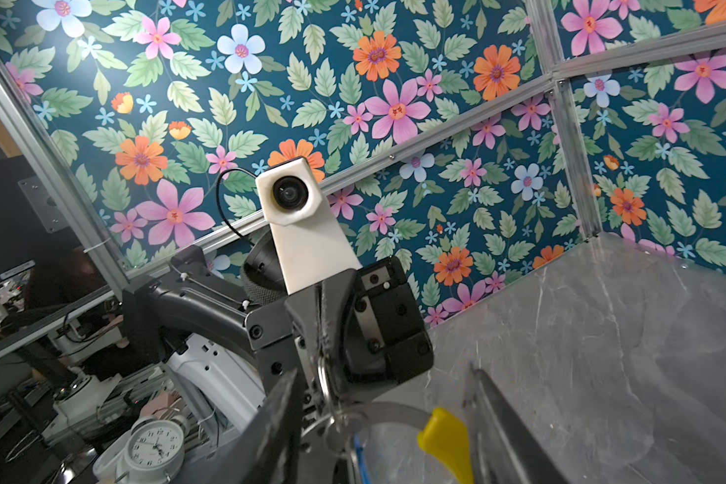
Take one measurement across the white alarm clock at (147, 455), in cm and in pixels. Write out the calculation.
True span ≈ 11.5 cm
Opposite edges: (124, 445), (178, 469)
Apparent span = √((178 − 124)² + (469 − 445)²) = 59 px
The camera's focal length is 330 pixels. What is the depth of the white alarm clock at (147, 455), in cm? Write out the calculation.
Depth = focal length × true span ÷ apparent span = 330 × 11.5 ÷ 59 = 64.3 cm
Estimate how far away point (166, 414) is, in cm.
77.6
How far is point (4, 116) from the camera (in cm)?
57.4
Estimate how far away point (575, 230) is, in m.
0.904
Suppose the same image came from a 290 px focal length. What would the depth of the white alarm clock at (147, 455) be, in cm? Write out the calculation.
Depth = focal length × true span ÷ apparent span = 290 × 11.5 ÷ 59 = 56.5 cm
